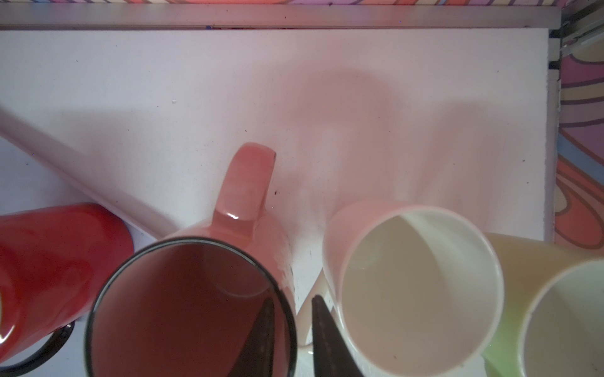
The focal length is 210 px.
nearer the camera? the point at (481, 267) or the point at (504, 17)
the point at (481, 267)
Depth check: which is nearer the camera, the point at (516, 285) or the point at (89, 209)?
the point at (516, 285)
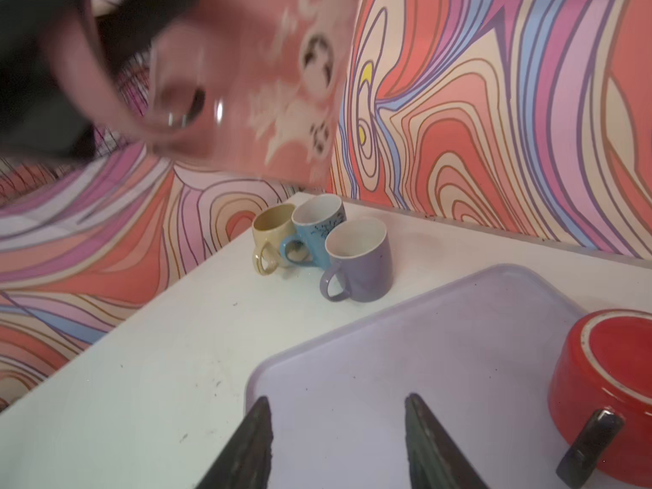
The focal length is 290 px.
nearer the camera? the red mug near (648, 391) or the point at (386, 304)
the red mug near (648, 391)
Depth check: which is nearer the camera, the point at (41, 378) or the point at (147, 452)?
the point at (147, 452)
